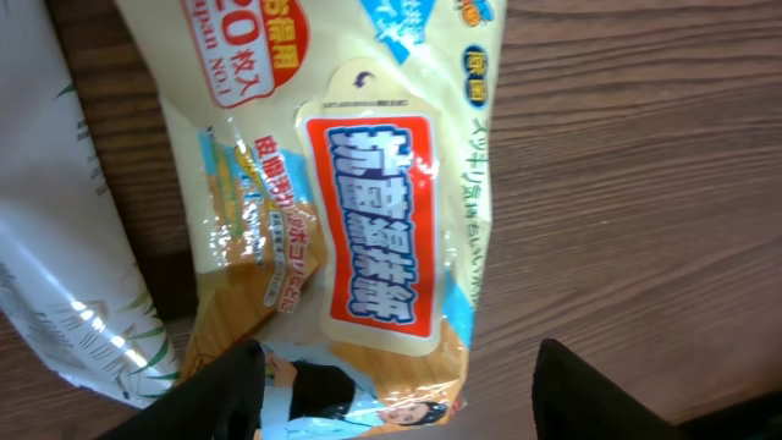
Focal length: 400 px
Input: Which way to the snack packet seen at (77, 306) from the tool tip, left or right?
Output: left
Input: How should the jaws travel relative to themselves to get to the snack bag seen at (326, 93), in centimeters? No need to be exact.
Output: left by 2 cm, up by 5 cm, forward by 6 cm
